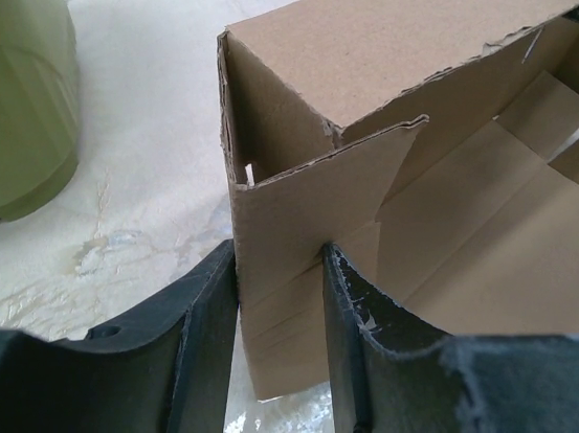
Tell me the along-axis distance from the gripper's tips to the box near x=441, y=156. Answer in cm. Number only. -> 16.3
How far laterally do the gripper fingers have to travel to be aligned with the box? Answer in cm. -> right by 12.3
